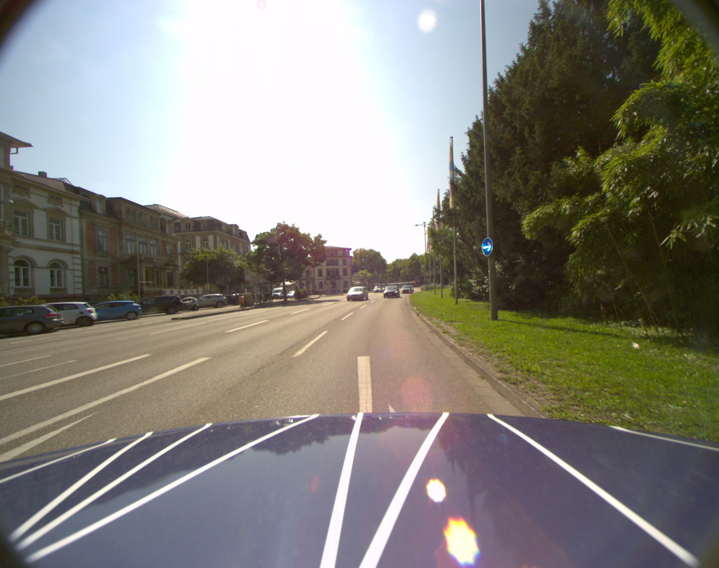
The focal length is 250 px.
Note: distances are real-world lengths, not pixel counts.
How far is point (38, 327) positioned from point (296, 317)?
41.0 ft

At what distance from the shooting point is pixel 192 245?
181 feet

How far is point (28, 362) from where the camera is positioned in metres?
6.93

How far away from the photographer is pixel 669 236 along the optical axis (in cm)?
473

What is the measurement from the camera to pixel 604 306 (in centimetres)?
753

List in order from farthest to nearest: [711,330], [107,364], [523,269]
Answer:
[523,269], [107,364], [711,330]

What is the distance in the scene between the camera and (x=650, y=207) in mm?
4551

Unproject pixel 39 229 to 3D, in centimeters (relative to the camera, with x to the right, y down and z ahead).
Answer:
(-2897, -513, 2275)

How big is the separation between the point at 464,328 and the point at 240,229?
69364mm

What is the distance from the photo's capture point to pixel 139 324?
15.5 metres

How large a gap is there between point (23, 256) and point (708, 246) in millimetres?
38247

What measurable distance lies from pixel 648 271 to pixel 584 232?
1.42 m

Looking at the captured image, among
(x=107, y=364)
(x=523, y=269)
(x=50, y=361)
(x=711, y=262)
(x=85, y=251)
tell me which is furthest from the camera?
(x=85, y=251)

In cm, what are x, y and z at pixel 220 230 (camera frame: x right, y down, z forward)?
(-3142, -1273, 5663)

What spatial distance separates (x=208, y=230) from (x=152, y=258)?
26484 mm

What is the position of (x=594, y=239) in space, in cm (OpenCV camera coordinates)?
(568, -114, 613)

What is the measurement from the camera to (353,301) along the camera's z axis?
83.8 feet

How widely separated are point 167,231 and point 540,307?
47846 mm

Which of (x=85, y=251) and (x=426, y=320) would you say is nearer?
(x=426, y=320)

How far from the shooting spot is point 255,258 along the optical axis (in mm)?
31048

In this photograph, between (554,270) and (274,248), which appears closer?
(554,270)

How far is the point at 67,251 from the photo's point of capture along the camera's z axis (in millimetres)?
24625

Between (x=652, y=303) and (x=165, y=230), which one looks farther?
(x=165, y=230)
